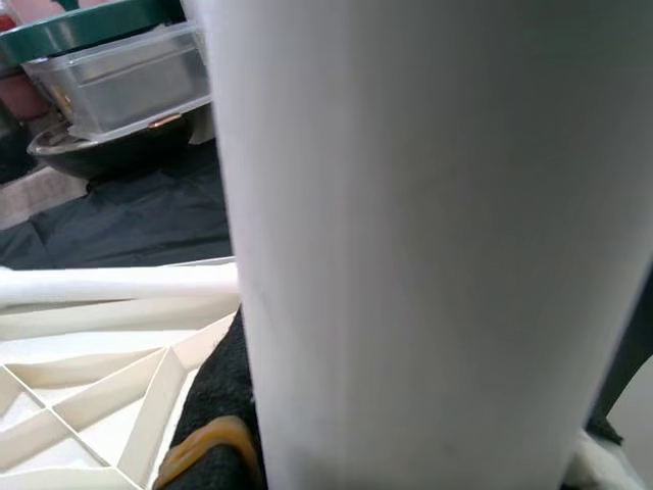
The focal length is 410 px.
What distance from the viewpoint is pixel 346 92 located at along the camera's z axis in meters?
0.047

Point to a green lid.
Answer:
(94, 28)

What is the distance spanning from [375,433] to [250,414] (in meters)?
0.021

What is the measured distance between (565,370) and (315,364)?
1.45 inches

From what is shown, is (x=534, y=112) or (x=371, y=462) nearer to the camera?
(x=534, y=112)

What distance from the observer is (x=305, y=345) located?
6.1cm

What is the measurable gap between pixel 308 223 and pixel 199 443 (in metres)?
0.037

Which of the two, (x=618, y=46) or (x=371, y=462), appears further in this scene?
(x=371, y=462)

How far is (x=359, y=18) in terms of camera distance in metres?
0.043

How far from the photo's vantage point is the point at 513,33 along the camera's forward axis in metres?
0.041

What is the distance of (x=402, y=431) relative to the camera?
6.1cm

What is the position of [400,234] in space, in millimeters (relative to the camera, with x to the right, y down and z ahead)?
(9, -1, 51)

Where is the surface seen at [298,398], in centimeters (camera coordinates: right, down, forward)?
(-0.5, 2.5, 6.5)

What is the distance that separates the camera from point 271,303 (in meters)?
0.063

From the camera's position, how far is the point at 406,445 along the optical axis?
62 millimetres

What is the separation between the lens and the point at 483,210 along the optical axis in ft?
0.158
